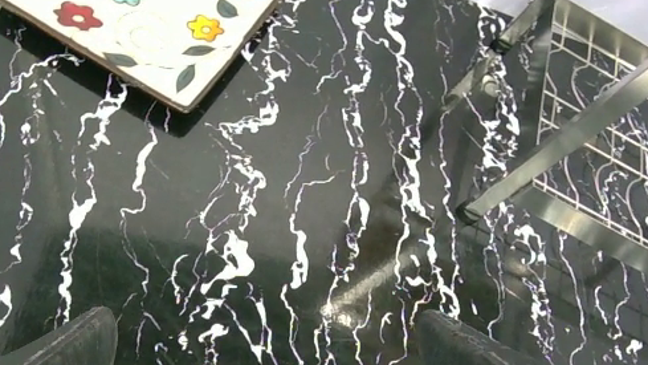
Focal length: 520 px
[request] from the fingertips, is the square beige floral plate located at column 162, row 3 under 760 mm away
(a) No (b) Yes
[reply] (b)
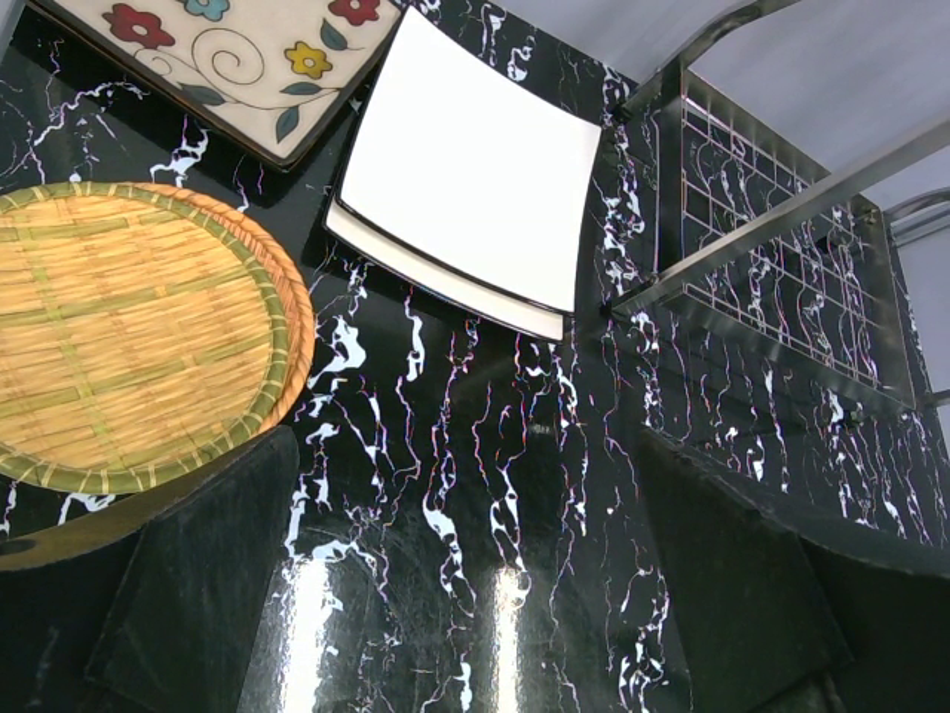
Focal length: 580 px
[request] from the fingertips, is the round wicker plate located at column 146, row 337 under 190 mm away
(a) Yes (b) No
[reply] (b)
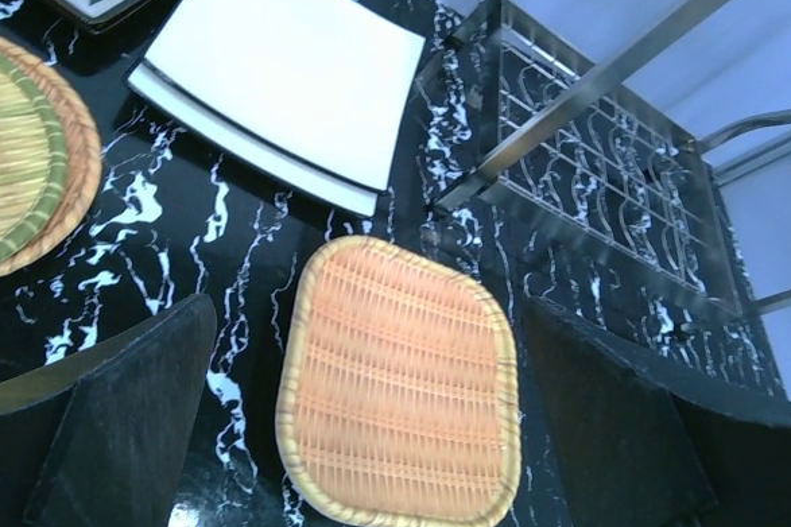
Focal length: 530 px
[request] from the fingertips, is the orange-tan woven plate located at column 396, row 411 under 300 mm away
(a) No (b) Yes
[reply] (b)
